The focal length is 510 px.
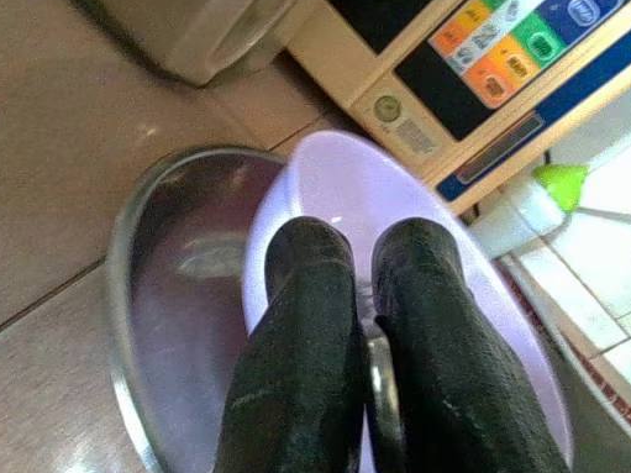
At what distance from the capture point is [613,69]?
1.028 feet

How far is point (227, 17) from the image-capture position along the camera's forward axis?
23.3cm

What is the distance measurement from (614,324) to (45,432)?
0.602 metres

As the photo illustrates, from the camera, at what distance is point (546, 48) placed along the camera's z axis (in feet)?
1.041

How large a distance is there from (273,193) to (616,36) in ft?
0.892

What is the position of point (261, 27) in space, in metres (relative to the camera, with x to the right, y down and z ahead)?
(-0.028, -0.108, 0.254)

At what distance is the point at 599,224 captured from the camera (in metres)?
0.520

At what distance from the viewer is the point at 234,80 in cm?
31.5

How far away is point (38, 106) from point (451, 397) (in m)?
0.195

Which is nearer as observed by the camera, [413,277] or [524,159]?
[413,277]

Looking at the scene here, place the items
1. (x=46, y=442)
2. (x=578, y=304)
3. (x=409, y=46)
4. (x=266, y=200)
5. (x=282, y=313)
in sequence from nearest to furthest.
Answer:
(x=282, y=313) → (x=46, y=442) → (x=266, y=200) → (x=409, y=46) → (x=578, y=304)

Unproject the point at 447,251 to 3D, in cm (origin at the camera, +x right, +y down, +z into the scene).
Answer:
(2.5, 0.3, 9.2)

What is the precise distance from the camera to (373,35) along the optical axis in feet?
1.119

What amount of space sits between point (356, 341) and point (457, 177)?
32.5 centimetres

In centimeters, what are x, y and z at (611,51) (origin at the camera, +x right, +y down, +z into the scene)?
(18.9, -11.8, 30.9)

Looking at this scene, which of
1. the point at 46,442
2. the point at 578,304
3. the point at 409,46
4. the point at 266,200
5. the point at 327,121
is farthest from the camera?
the point at 578,304

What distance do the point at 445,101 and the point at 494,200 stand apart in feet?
0.469

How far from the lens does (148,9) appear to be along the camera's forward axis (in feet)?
0.763

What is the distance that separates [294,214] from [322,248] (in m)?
0.062

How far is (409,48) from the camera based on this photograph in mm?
339

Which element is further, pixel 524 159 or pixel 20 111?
pixel 524 159

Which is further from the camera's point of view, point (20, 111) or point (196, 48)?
point (196, 48)

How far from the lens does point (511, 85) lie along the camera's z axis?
1.090 ft
